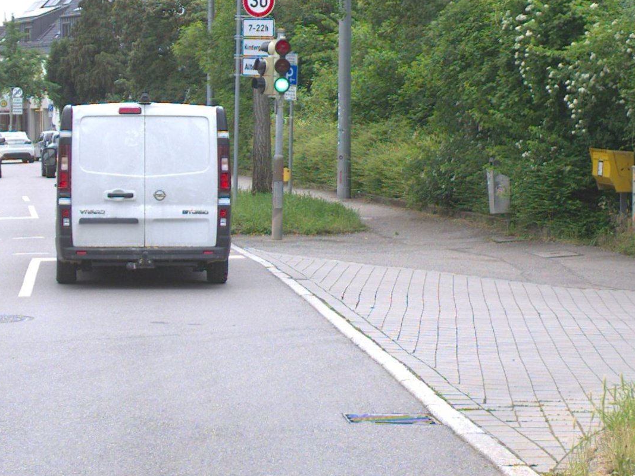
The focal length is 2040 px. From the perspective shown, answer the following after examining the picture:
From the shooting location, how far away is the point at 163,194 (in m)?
20.6

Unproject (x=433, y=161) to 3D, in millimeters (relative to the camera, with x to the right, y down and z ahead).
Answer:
(2043, -1338, 36032)

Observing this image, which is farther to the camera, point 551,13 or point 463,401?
point 551,13

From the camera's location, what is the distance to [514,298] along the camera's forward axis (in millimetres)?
21409

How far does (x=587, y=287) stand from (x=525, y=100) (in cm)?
685

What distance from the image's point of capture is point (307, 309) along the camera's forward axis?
1908cm

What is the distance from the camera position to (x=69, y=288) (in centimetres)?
2138

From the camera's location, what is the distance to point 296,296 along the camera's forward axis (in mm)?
20613

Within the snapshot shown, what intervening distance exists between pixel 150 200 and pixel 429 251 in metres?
8.67

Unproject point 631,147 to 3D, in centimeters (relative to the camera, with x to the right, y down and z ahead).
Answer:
(452, -130, 2957)

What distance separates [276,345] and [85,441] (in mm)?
4889

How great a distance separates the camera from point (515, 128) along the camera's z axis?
34063mm

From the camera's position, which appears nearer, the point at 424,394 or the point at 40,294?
the point at 424,394

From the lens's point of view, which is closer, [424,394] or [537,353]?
[424,394]

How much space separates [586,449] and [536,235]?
20.3 metres

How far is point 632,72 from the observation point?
28.3 m

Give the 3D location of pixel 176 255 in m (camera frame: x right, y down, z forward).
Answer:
(-1.43, 0.18, 20.59)

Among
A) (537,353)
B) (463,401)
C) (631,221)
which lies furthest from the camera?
(631,221)

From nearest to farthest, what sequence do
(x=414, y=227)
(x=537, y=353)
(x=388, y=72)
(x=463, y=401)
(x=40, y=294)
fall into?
(x=463, y=401) → (x=537, y=353) → (x=40, y=294) → (x=414, y=227) → (x=388, y=72)

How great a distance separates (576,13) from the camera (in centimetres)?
2945

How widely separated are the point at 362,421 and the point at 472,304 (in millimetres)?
8848

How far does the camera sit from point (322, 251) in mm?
28387

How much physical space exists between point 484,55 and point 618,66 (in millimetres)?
4728
